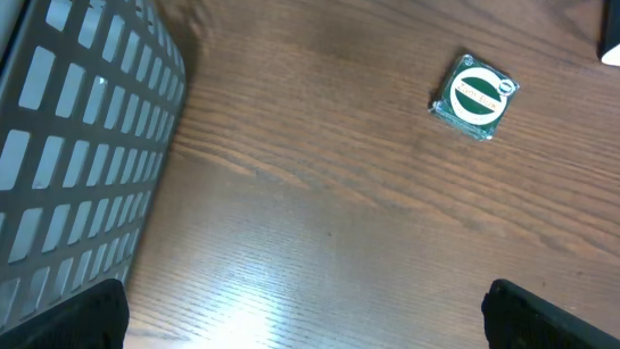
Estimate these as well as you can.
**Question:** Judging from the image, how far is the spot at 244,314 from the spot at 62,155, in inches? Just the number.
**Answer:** 9.9

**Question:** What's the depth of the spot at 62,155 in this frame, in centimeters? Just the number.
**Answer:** 18.7

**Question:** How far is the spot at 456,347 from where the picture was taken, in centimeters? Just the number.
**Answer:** 37.7

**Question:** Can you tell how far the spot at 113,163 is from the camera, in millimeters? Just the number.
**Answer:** 250

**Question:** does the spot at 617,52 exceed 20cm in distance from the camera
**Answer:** yes

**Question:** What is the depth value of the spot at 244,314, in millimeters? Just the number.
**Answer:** 378

